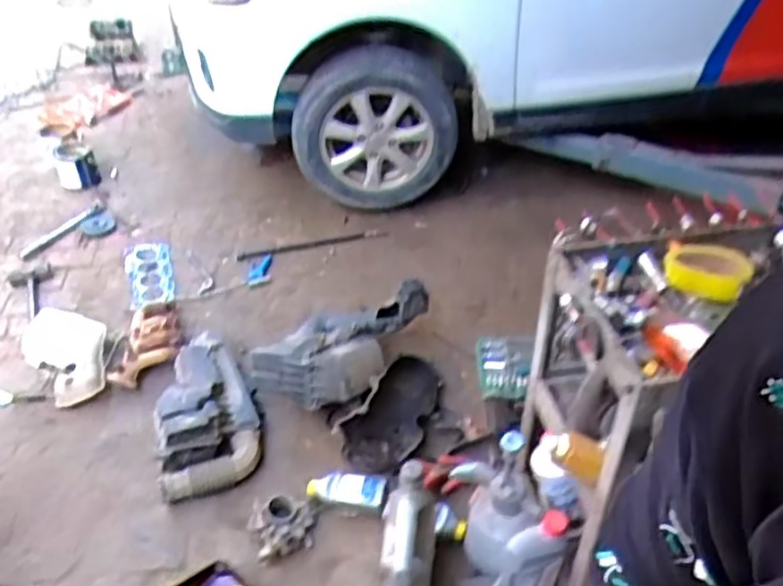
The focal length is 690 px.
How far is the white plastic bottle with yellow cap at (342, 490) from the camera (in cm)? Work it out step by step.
Edges: (307, 483), (386, 493)
True size ≈ 18.3 cm
Size in the image = √((386 - 307)² + (493 - 483)²) = 80 px
Depth = focal length · true size / size in the image = 690 · 18.3 / 80 = 157.8 cm
